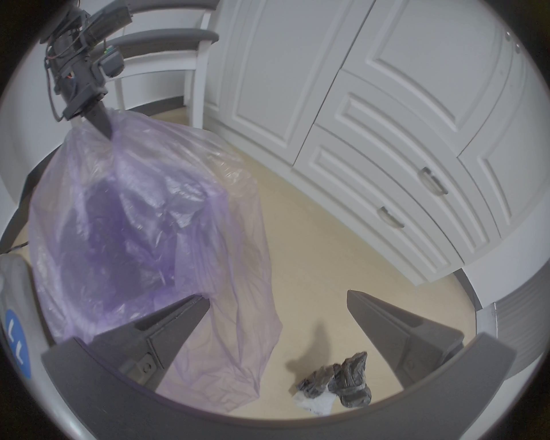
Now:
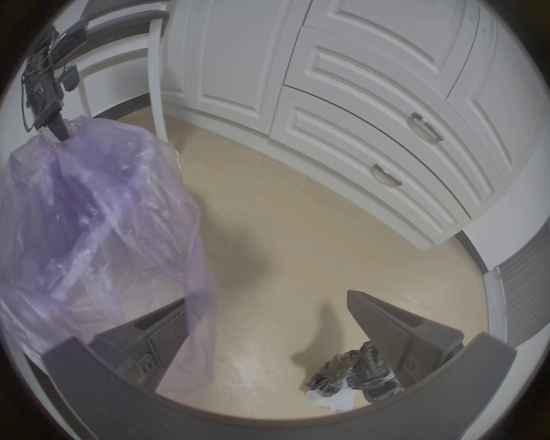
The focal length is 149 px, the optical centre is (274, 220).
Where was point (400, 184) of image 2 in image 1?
[403, 226]
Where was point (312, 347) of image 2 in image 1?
[303, 357]
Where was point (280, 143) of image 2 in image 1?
[301, 173]
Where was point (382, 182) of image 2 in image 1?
[387, 222]
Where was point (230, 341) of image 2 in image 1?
[238, 343]
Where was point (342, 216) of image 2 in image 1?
[346, 248]
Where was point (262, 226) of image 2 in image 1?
[277, 249]
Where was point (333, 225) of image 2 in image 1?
[337, 255]
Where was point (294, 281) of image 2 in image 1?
[297, 301]
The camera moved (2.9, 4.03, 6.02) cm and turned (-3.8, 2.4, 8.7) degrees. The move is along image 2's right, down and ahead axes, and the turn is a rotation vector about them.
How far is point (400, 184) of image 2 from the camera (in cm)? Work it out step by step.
Same point in image 1: (403, 226)
Lens distortion: too large to triangulate
Depth by eye ≈ 36.6 cm
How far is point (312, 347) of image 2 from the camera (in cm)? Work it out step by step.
Same point in image 1: (303, 357)
Lens distortion: too large to triangulate
Depth by eye ≈ 23.3 cm
